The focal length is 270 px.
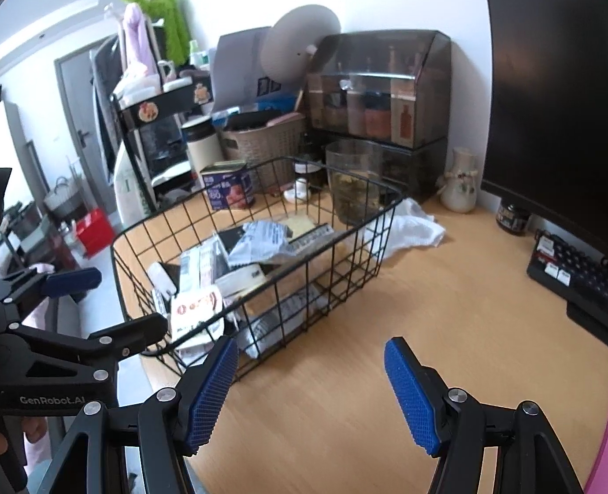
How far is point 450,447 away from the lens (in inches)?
1.92

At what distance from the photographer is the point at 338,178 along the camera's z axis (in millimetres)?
392

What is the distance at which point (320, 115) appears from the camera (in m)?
0.48

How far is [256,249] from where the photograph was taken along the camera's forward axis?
232 mm

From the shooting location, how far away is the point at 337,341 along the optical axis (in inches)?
10.56

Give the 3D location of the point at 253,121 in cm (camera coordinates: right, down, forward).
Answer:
(-10.0, -25.2, 49.9)

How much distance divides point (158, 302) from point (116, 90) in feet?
2.03

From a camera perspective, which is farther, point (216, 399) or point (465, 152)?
point (465, 152)

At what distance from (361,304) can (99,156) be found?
339.5 centimetres

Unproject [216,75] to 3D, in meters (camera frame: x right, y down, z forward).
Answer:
(-0.161, -0.319, 0.409)

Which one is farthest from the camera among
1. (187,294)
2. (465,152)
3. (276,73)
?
(276,73)

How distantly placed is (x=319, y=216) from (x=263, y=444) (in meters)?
0.35

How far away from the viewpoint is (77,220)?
6.701 ft

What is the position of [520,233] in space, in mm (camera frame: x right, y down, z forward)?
(376, -33, 364)

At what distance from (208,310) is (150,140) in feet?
4.04

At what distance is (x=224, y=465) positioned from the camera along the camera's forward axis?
171 mm

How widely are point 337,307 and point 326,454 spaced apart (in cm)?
16.6

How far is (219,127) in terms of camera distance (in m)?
0.53

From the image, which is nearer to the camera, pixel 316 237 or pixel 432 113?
pixel 316 237

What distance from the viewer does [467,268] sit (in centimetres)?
32.7

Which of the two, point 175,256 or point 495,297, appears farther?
point 175,256

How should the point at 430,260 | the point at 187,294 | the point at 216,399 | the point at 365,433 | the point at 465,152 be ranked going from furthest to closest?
the point at 465,152
the point at 430,260
the point at 187,294
the point at 365,433
the point at 216,399

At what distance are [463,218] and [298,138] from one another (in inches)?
14.06
